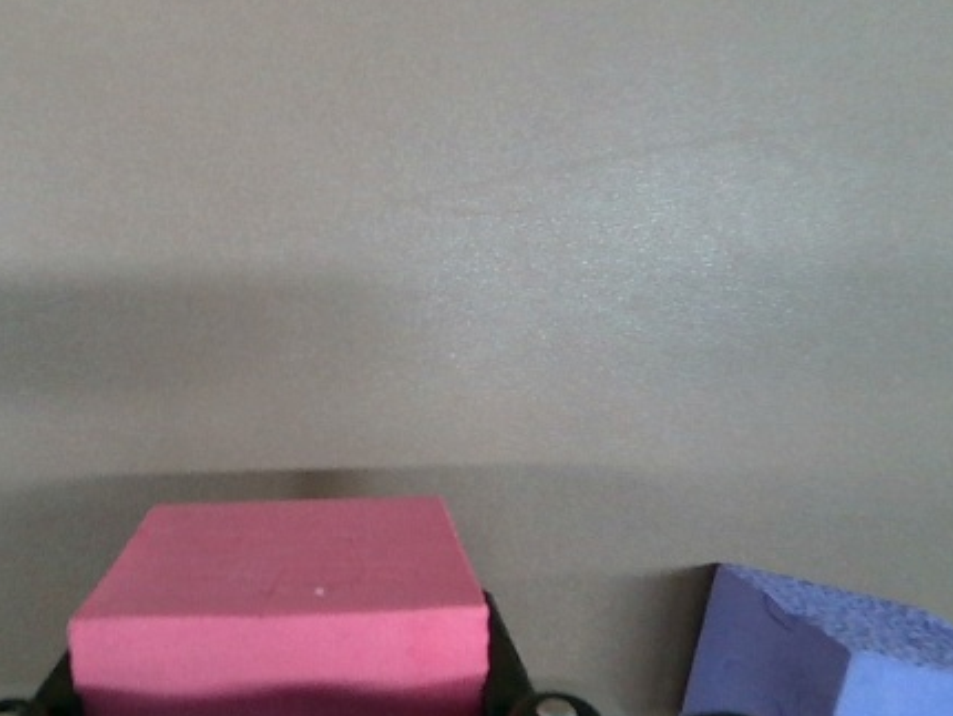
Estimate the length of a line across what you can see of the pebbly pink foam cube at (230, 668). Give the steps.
Real size ≈ 5.9 cm
Edge pixels: (74, 668), (486, 668)
Size in the image = 486 - 74 = 412 px
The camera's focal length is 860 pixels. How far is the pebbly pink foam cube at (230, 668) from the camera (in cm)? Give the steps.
Distance = focal length * real size / size in the image = 860 * 5.9 / 412 = 12.3 cm
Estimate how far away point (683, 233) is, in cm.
22.1
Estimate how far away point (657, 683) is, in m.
0.224
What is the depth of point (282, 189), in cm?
21.8
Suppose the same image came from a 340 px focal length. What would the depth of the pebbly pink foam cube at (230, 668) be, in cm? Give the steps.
Distance = focal length * real size / size in the image = 340 * 5.9 / 412 = 4.9 cm
